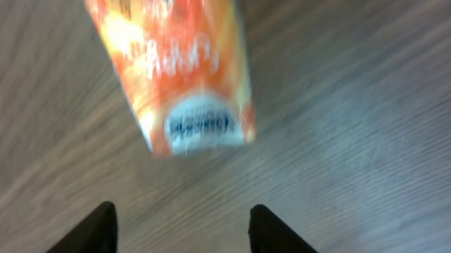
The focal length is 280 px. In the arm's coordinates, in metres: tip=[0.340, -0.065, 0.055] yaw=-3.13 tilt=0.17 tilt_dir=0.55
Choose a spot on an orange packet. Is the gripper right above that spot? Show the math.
Orange packet: at (163, 12)
Spot straight below the gripper: (201, 155)
Offset right in the picture ≈ -0.015 m
Offset up in the picture ≈ 0.061 m
Picture right, in the arm's axes = (cos(yaw), sin(yaw)) = (cos(-3.13), sin(-3.13)) = (-1.000, -0.012)
Picture up, in the arm's axes = (-sin(yaw), cos(yaw)) = (0.012, -1.000)
Move = offset right × picture right + offset up × picture up = -0.015 × (-1.000, -0.012) + 0.061 × (0.012, -1.000) = (0.016, -0.061) m
New position = tip + move = (0.340, -0.065) + (0.016, -0.061) = (0.356, -0.126) m
Distance to move = √(0.016² + (-0.061)²) = 0.063 m
Lined up (within 0.02 m)? 0.063 ≥ 0.02, so no
